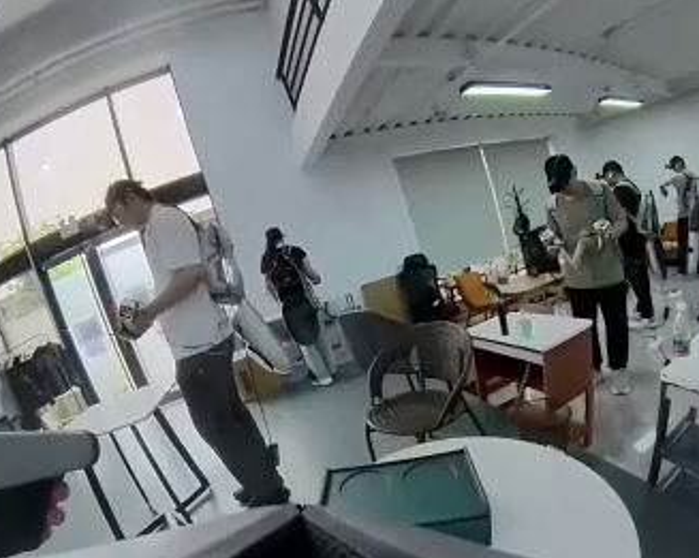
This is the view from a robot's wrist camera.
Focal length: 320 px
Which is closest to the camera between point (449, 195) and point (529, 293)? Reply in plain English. Point (529, 293) is closest.
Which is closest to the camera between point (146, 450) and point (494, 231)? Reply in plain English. Point (146, 450) is closest.
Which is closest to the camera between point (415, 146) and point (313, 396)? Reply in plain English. Point (313, 396) is closest.
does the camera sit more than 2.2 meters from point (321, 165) Yep
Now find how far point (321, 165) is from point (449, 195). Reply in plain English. Roughly 2.01 meters in a straight line.
